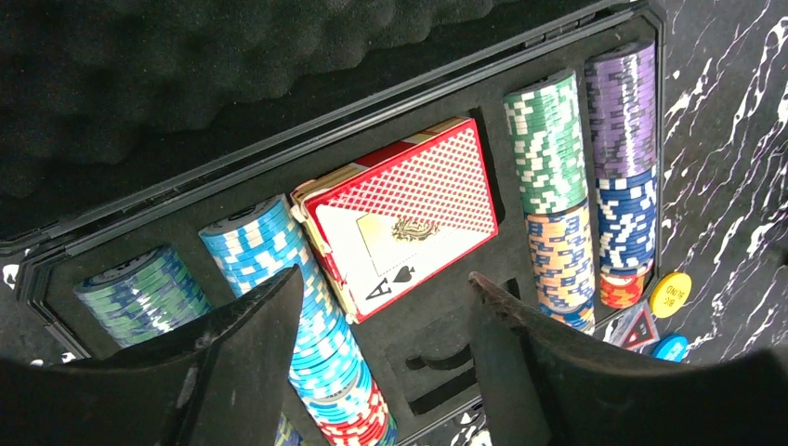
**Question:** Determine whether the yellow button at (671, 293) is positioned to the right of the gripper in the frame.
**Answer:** yes

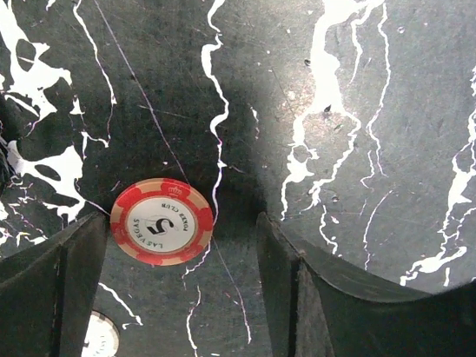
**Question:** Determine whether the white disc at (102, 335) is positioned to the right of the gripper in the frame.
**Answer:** no

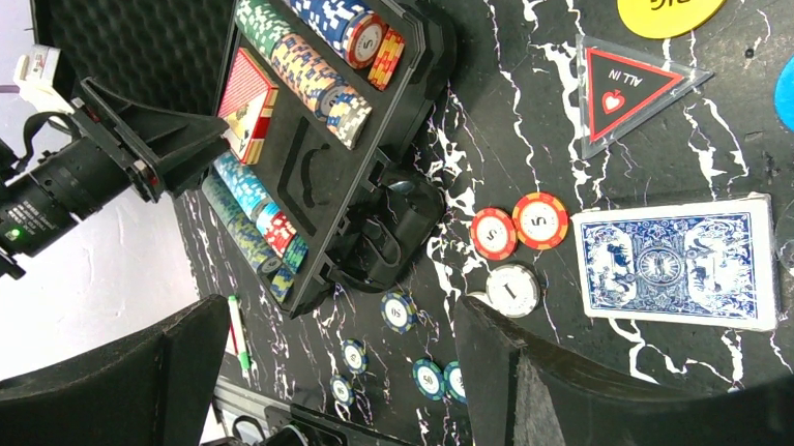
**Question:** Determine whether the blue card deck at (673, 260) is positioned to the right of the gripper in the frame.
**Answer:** yes

